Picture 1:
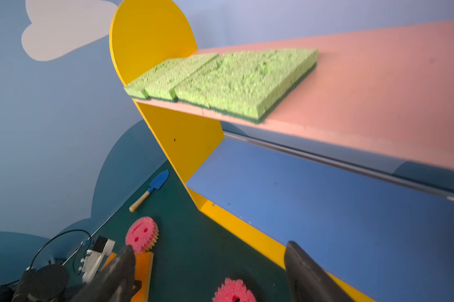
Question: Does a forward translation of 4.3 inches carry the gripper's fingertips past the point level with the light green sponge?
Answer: No

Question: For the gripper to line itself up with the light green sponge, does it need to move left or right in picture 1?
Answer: Right

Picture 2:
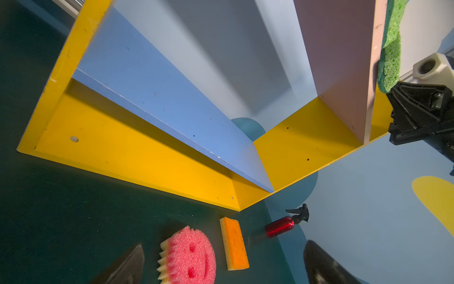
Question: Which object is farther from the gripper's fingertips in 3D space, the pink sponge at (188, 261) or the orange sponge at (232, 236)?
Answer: The orange sponge

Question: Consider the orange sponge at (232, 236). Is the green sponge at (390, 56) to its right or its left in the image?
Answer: Right

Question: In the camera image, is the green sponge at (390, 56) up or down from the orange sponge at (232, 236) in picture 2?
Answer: Up

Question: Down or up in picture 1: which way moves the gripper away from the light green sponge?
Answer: Down

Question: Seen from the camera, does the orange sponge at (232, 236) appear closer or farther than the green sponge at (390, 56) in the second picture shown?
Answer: Farther

